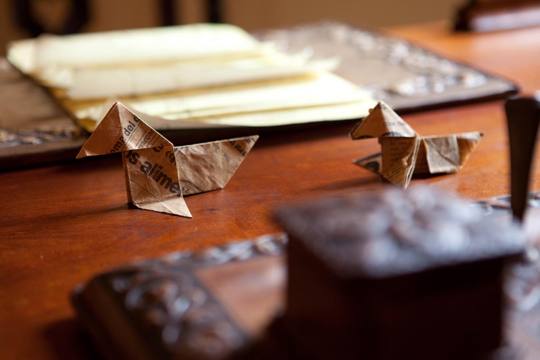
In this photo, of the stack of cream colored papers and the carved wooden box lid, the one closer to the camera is the carved wooden box lid.
